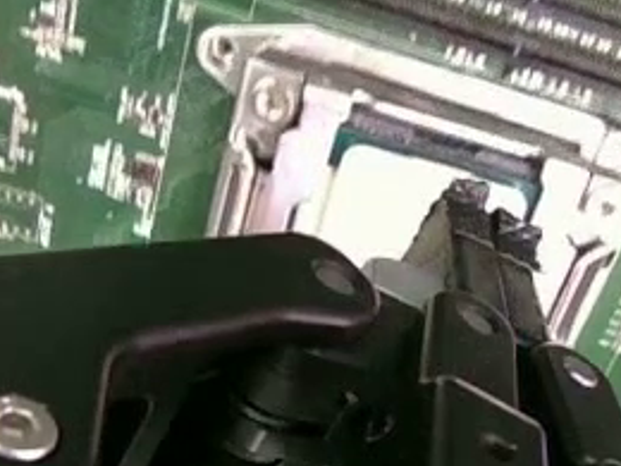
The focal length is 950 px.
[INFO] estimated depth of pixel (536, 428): 10 cm.
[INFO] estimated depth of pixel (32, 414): 7 cm.
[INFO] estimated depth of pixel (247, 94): 19 cm.
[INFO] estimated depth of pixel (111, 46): 19 cm.
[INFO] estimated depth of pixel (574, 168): 19 cm.
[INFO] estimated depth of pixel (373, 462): 10 cm.
